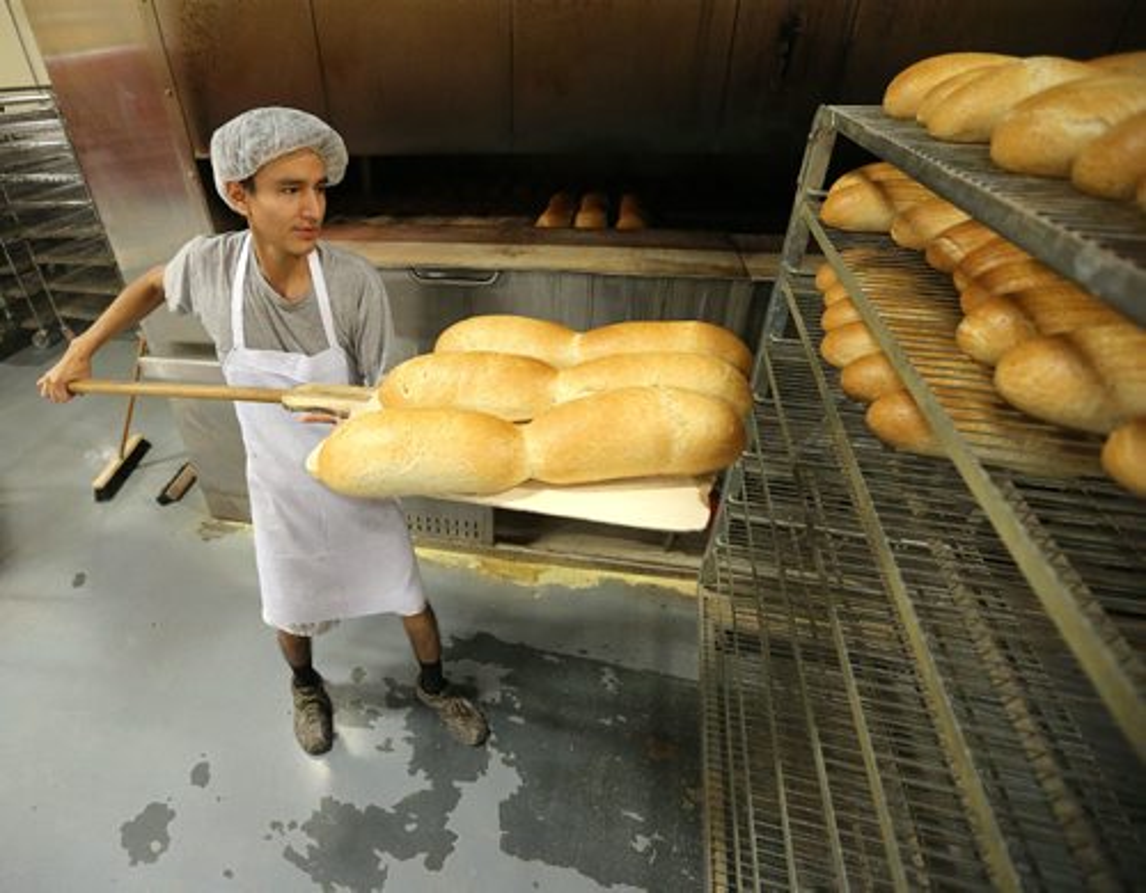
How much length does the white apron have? Around 0.93 m, longest side.
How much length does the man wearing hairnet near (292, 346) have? Around 1.38 m, longest side.
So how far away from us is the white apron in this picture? It's about 1.56 m away.
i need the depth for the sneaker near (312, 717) The depth is 1.83 m.
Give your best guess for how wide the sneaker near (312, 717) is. Just about 0.11 m.
